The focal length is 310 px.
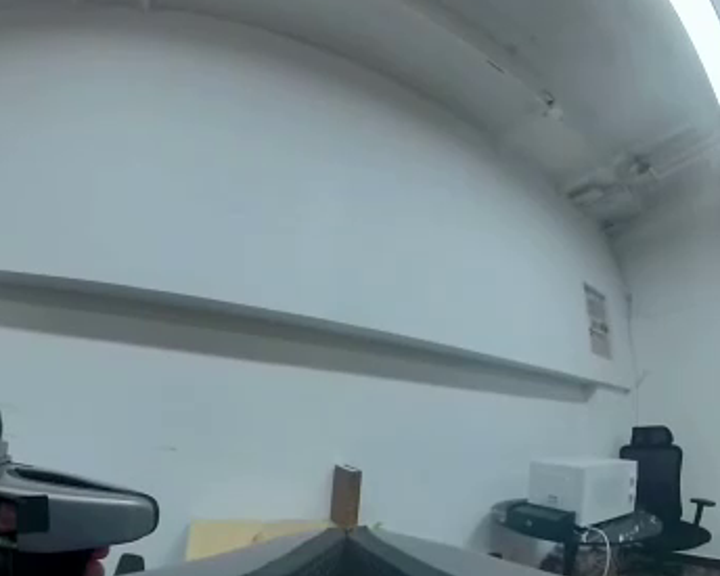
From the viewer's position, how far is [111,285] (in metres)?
0.86

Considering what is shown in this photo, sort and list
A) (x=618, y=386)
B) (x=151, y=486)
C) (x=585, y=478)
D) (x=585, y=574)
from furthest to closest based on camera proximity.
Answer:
(x=618, y=386) > (x=585, y=574) > (x=585, y=478) > (x=151, y=486)

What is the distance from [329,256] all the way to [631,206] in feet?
9.77

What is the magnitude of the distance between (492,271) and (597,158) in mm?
1562

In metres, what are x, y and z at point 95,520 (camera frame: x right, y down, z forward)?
(-0.146, 0.115, 0.109)

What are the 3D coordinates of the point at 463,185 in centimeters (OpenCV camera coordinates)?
(57.6, -59.3, 177.8)

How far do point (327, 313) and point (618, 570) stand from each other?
2.40 meters

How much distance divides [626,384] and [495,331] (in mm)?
1776

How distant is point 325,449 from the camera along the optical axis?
3.583ft

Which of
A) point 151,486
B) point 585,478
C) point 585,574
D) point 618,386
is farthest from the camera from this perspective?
point 618,386

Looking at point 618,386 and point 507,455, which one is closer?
point 507,455

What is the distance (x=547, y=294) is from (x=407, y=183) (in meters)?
1.11

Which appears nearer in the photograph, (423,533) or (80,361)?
(80,361)

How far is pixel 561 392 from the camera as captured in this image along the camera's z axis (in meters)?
1.85

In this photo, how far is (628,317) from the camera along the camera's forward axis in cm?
243.8

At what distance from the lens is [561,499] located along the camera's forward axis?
0.95 meters

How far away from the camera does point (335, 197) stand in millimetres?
1329

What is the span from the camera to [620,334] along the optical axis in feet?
7.46

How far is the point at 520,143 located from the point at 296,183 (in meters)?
1.81

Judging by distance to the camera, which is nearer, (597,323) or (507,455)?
(507,455)

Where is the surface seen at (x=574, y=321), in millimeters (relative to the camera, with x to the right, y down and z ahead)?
(1458, 167, 1923)

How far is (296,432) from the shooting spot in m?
1.07

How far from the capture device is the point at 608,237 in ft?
8.99
